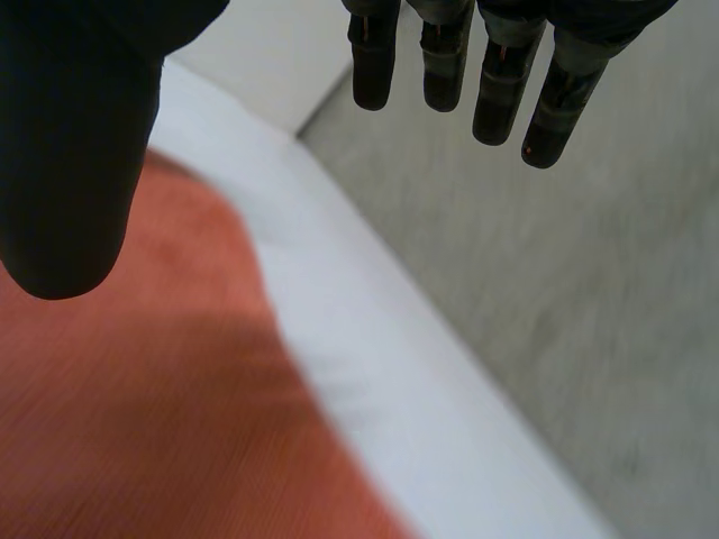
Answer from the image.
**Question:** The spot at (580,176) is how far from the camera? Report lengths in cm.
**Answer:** About 60.4 centimeters.

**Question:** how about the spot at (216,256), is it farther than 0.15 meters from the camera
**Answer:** yes

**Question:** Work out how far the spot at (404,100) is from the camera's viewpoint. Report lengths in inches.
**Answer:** I'd estimate 31.0 inches.

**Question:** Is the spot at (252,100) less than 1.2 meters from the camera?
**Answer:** yes

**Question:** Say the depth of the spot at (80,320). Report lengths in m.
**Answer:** It's 0.211 meters away.

